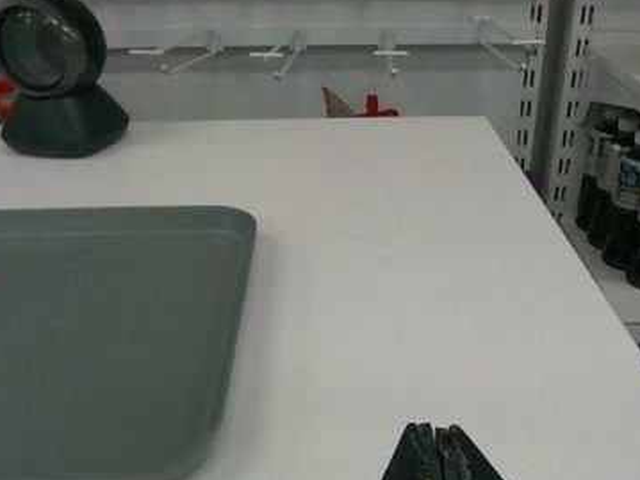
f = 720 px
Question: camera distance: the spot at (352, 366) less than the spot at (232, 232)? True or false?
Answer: true

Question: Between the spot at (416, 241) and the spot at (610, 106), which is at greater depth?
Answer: the spot at (610, 106)

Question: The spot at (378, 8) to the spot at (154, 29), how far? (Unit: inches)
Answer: about 13.5 inches

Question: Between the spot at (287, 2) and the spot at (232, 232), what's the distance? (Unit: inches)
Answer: about 27.7 inches

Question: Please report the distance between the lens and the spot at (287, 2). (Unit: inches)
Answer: about 43.1 inches

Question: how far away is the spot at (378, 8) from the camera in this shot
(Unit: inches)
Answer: about 43.1 inches

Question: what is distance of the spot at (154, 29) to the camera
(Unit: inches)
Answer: about 44.1 inches

